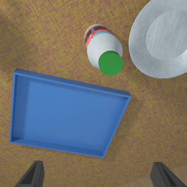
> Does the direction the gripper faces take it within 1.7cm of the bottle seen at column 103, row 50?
no
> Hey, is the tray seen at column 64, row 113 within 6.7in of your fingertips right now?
no
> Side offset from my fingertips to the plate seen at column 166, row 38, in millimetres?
right 172mm
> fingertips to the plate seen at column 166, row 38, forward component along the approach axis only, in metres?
0.314m
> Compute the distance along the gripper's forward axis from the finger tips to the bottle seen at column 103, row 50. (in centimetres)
16.9cm
